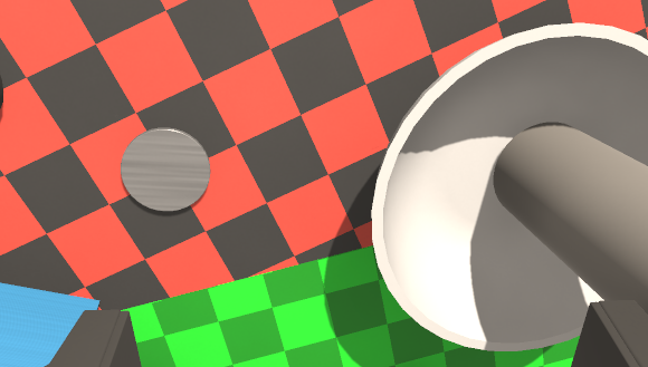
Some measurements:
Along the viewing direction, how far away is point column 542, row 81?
~17.5cm
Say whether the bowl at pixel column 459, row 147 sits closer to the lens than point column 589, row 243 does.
no
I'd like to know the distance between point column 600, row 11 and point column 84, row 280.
~17.2cm
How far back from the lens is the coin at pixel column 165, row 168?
~17.2cm
